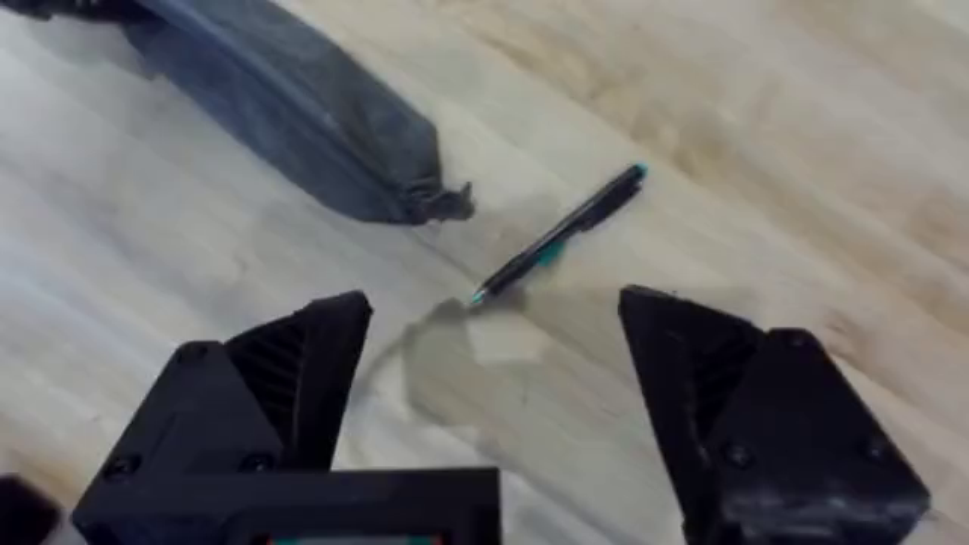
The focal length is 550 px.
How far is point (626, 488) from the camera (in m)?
0.354
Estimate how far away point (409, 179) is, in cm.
31.3
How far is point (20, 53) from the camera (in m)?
0.367
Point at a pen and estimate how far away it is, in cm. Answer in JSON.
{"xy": [559, 239], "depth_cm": 35.2}
